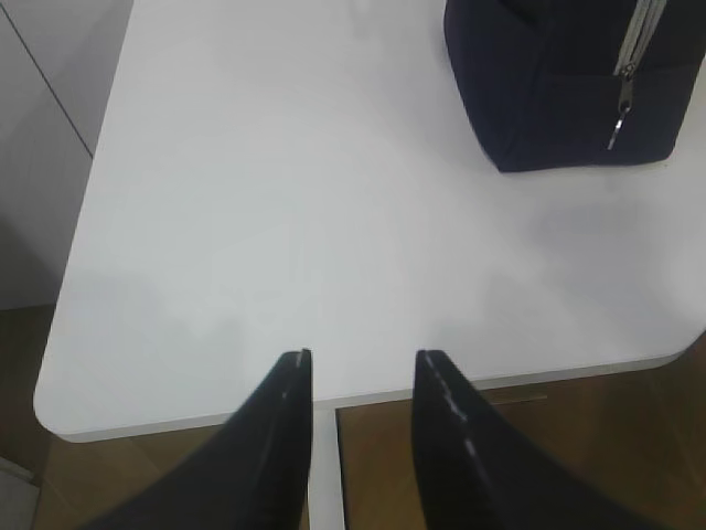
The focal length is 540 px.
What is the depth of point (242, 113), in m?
0.498
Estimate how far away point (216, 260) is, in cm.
40.0
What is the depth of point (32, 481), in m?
1.092
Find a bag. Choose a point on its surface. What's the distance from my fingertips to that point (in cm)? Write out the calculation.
Where the fingertips would meet: at (365, 407), depth ≈ 12.0 cm
Bag: at (575, 77), depth ≈ 35.2 cm
Forward = object depth − fingertip depth = 35.2 − 12.0 = 23.2 cm
Right of the fingertips ≈ 14.0 cm
Down from the fingertips ≈ -14.4 cm
Distance = √(forward² + right² + down²) = √(23.2² + 14.0² + (-14.4)²) = 30.7 cm
